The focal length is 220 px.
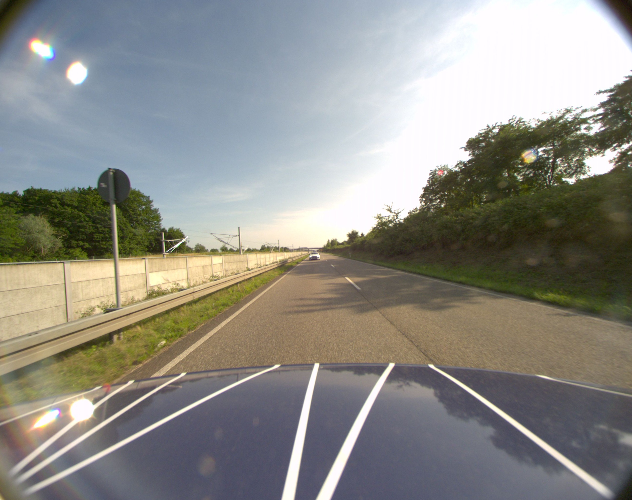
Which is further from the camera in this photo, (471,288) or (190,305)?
(471,288)

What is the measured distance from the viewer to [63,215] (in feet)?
172

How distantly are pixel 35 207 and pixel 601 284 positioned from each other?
84.5 metres

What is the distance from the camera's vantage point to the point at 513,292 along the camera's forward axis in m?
7.31

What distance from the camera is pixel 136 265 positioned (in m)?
15.0

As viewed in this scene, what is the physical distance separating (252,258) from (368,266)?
21140 mm

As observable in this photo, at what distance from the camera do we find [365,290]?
911 centimetres

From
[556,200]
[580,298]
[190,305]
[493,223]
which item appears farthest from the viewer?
[493,223]

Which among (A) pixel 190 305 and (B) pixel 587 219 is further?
(B) pixel 587 219

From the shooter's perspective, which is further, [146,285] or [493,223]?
[146,285]

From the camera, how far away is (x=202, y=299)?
6032 millimetres

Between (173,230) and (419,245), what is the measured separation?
270 feet

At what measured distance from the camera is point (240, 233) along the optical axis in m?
35.7

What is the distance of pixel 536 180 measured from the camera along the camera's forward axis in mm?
22920

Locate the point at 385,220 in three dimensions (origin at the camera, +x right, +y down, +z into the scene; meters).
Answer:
(12.53, -5.78, 40.69)

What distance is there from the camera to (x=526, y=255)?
11.7 m

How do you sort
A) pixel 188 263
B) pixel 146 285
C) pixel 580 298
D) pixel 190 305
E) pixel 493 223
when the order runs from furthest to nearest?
pixel 188 263, pixel 146 285, pixel 493 223, pixel 580 298, pixel 190 305

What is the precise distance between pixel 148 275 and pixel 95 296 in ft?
12.7

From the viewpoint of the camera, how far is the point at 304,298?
7828mm

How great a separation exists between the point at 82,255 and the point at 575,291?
74.0 m

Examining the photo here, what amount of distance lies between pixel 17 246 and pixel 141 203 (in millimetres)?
30115

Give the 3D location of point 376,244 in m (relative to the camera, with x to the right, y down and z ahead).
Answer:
(9.88, -1.33, 37.11)

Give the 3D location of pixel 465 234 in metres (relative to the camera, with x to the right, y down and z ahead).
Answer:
(11.45, -1.41, 17.14)
